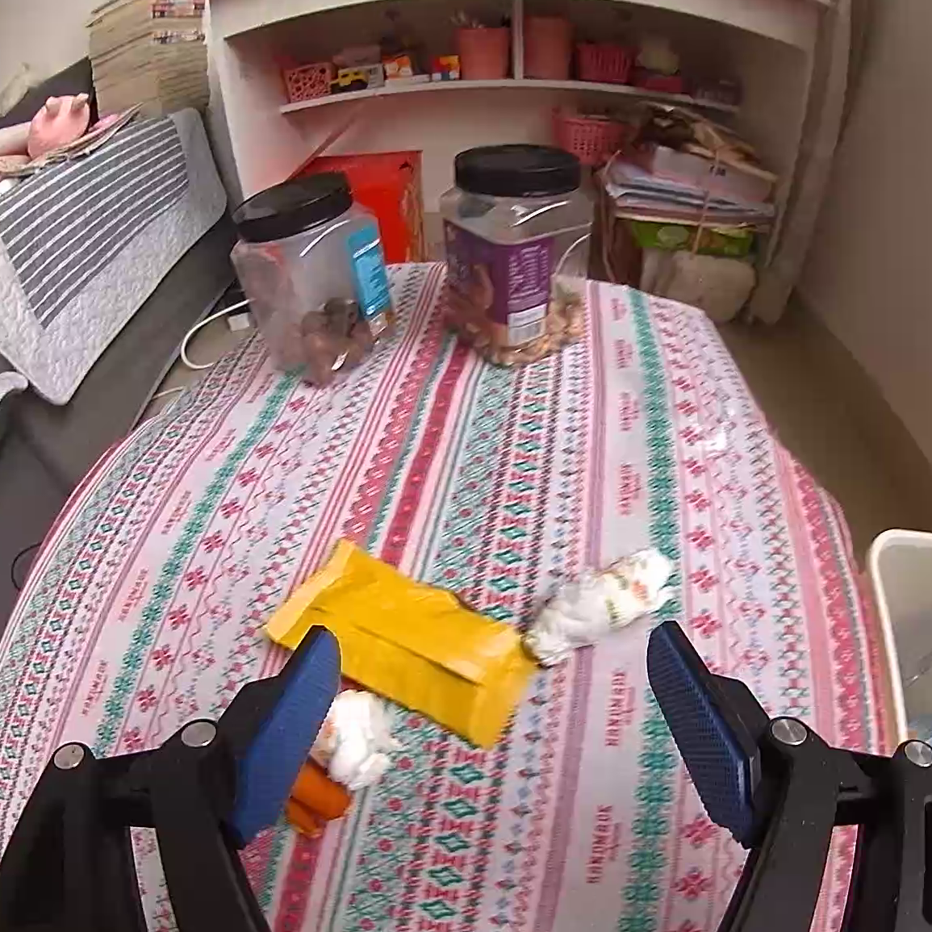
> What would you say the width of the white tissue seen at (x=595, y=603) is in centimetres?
Roughly 3.2 centimetres.
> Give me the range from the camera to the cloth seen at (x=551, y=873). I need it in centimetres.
That's 18.3 centimetres.
